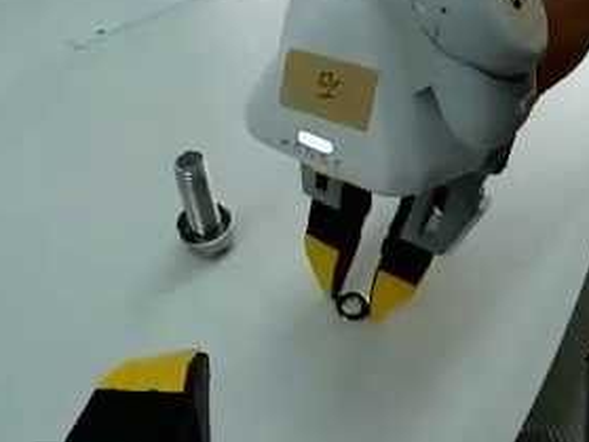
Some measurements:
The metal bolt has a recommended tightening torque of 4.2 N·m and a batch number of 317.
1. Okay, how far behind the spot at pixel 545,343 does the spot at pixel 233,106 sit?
Around 159 mm
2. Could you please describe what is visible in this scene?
A pale robotic gripper with a tan label reaches down to a white surface, with a small dark ring between its black and yellow fingertips. A metal bolt stands on its head to the left, with its threaded end pointing up. Part of another black and yellow finger shows at the lower left edge.
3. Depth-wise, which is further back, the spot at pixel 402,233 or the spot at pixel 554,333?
The spot at pixel 554,333
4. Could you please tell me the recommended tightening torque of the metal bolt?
The recommended tightening torque of the metal bolt is 4.2 N·m.
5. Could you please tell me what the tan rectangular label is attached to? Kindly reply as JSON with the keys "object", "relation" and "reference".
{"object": "tan rectangular label", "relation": "on", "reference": "pale body of the gripper"}
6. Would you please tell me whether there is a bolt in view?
Yes, there is a bolt in view.
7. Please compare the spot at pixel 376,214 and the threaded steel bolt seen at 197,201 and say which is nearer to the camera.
The threaded steel bolt seen at 197,201
